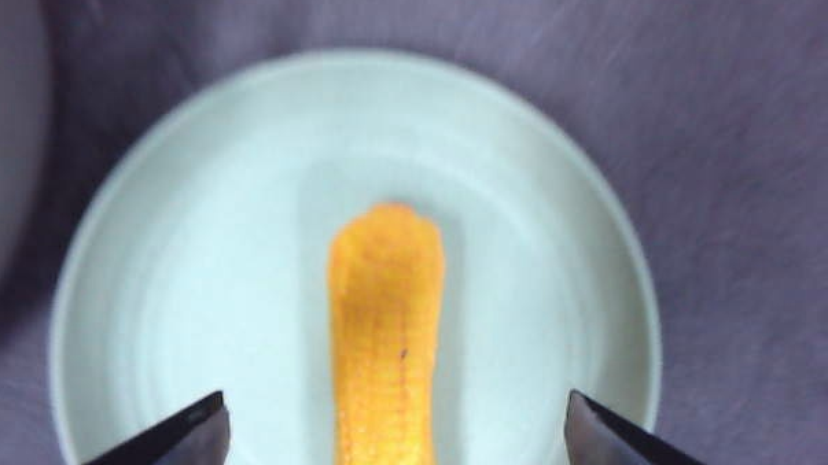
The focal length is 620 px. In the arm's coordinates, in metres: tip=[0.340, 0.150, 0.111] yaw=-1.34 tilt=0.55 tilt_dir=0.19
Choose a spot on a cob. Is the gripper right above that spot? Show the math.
Cob: pixel (386, 392)
Where the gripper would land: (393, 404)
Error right in the image ≈ -0.002 m
Error up in the image ≈ 0.004 m
Image right, in the arm's axes = (cos(yaw), sin(yaw)) = (cos(-1.34), sin(-1.34)) = (0.229, -0.973)
Image up, in the arm's axes = (-sin(yaw), cos(yaw)) = (0.973, 0.229)
Move = error right × image right + error up × image up = -0.002 × (0.229, -0.973) + 0.004 × (0.973, 0.229) = (0.003, 0.003) m
Target = tip + move = (0.340, 0.150) + (0.003, 0.003) = (0.343, 0.153) m
Distance to move = √(0.003² + 0.003²) = 0.004 m
Lined up (within 0.02 m)? 0.004 < 0.02, so yes
